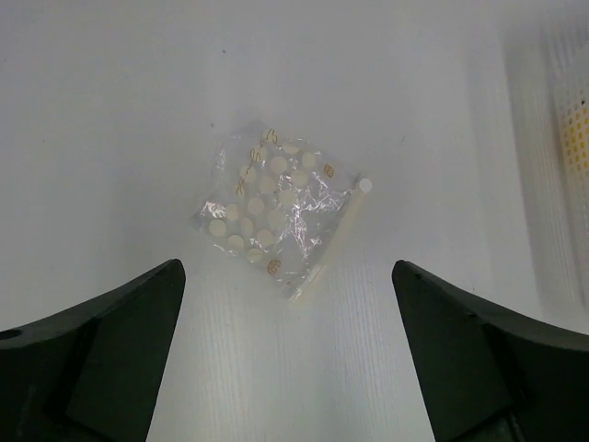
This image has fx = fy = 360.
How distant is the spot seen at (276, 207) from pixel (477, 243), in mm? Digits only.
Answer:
230
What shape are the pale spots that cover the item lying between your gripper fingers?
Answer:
Round, like small discs
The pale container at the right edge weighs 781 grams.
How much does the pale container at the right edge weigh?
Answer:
It weighs 781 grams.
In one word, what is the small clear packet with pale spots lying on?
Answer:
Table
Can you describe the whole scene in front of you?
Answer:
A small see-through plastic packet with pale round spots and a few tan markings lies on a plain, light-coloured surface. Two dark gripper fingers reach in from the bottom corners. At the right edge, part of a pale container with holes in its side can be seen, with something yellow showing through.
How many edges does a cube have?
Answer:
A cube has twelve edges.
